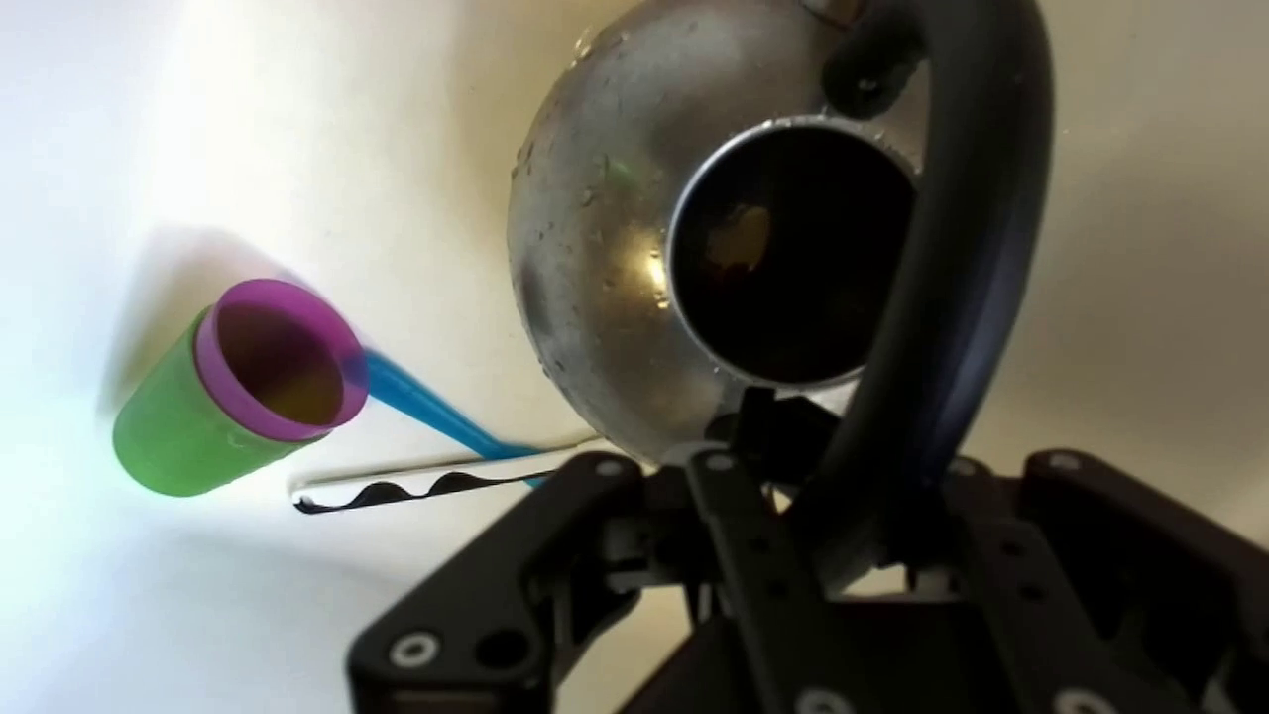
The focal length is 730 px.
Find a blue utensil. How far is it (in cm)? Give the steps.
Pixel: (426, 408)
Edge pixels: (368, 370), (518, 457)
Size in the image = sqrt((518 - 368)^2 + (457 - 370)^2) = 173 px
True size: about 9.3 cm
Distance from the camera = focal length * true size / size in the image = 730 * 9.3 / 173 = 39.2 cm
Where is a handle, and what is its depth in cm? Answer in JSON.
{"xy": [977, 228], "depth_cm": 10.0}
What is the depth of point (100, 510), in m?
0.37
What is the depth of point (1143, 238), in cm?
31.6
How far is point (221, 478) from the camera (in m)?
0.34
